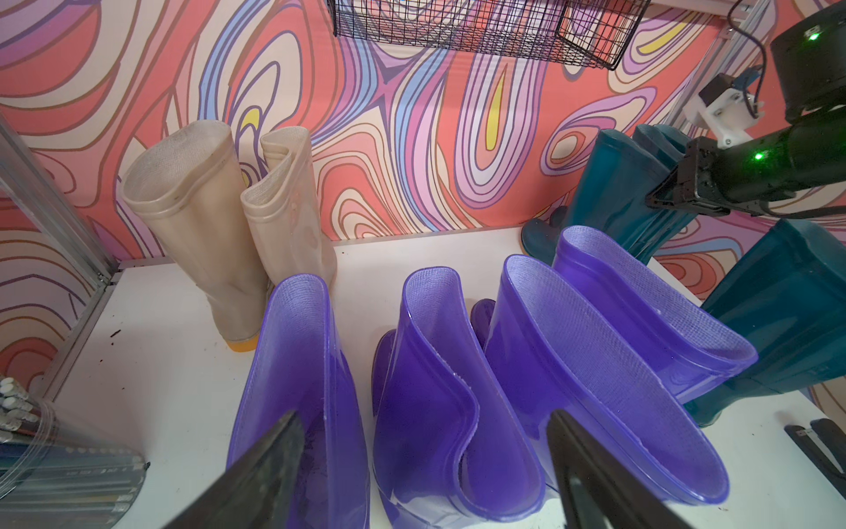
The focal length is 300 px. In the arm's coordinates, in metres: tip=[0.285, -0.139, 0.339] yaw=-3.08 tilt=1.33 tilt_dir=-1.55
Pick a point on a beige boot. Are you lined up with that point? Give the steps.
Beige boot: at (183, 182)
Going straight down, the gripper lands: below the picture
Error right in the picture ≈ -0.214 m
Error up in the picture ≈ 0.210 m
Picture right, in the arm's axes = (cos(yaw), sin(yaw)) = (cos(-3.08), sin(-3.08)) = (-0.998, -0.062)
Picture up, in the arm's axes = (-sin(yaw), cos(yaw)) = (0.062, -0.998)
Move = error right * picture right + error up * picture up = -0.214 * (-0.998, -0.062) + 0.210 * (0.062, -0.998) = (0.227, -0.196) m
Goal = tip + move = (0.285, -0.139) + (0.227, -0.196) = (0.512, -0.335) m
Length of the move = sqrt(0.227^2 + (-0.196)^2) = 0.300 m
Lined up (within 0.02 m)? 0.300 >= 0.02, so no
